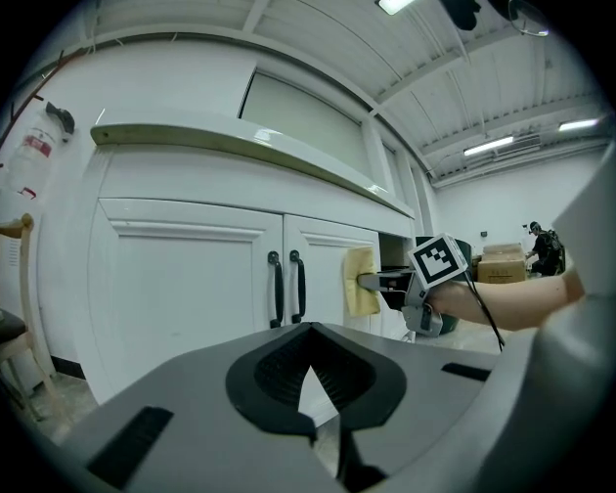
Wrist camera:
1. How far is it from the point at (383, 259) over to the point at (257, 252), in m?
around 0.651 meters
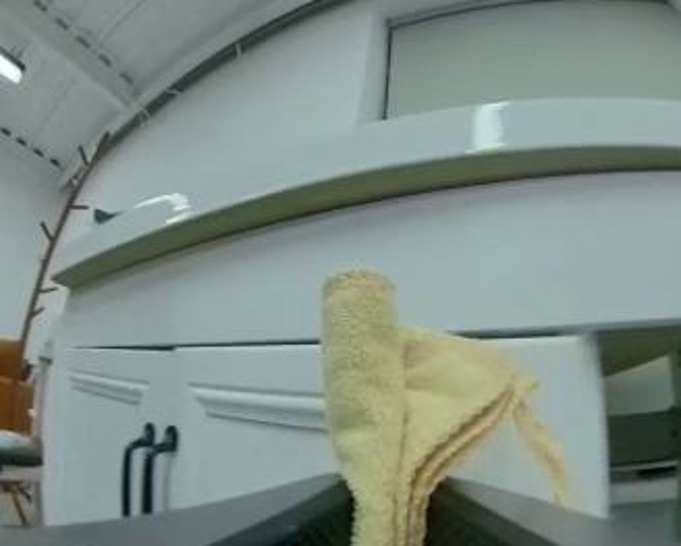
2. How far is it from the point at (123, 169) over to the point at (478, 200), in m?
around 2.891 meters
